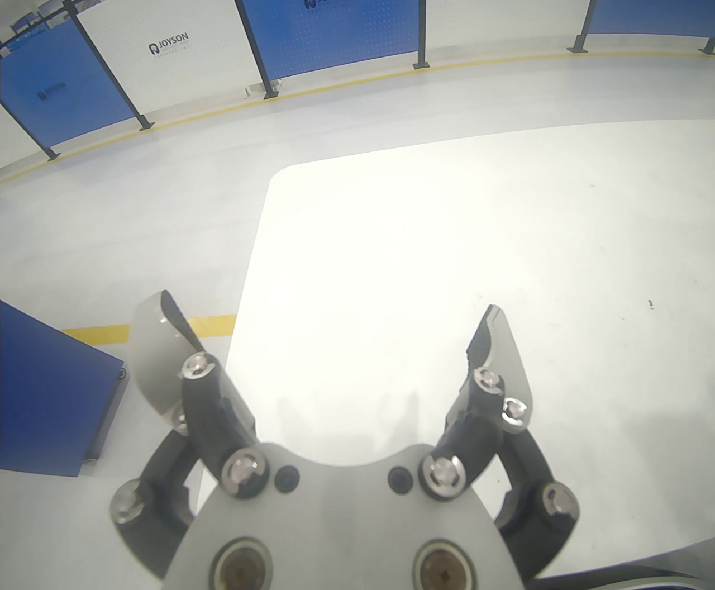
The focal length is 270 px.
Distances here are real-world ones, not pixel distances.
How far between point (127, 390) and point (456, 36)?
3.60 meters

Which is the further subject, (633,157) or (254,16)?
(254,16)

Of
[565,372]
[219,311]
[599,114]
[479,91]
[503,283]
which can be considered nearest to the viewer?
[565,372]

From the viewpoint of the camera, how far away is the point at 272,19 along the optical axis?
219.1 cm

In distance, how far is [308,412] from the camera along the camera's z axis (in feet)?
0.88

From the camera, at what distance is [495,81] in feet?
6.85

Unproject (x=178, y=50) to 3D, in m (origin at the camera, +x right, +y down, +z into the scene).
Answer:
(-1.582, -2.302, 2.317)

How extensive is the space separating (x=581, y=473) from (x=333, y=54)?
3.33 m

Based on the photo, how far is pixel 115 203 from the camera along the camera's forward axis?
2017mm

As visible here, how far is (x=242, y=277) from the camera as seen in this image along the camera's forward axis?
137.0cm

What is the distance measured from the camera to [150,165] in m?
2.27

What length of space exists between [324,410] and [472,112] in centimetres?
234.5

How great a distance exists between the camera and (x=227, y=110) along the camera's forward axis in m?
2.66

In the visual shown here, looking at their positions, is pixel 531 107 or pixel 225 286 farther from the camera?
pixel 531 107

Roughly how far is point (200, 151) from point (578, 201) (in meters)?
2.69

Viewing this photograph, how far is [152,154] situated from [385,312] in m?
3.09

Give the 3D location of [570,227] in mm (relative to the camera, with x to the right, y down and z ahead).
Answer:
(293, -89, 338)

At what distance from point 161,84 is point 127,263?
2.26 m

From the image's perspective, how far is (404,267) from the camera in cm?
34.4

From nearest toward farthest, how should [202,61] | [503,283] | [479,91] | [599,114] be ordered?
[503,283]
[599,114]
[479,91]
[202,61]

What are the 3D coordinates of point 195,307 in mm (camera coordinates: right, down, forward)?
(-752, 58, 1317)

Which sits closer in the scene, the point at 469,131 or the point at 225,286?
the point at 225,286

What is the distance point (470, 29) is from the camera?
7.356ft
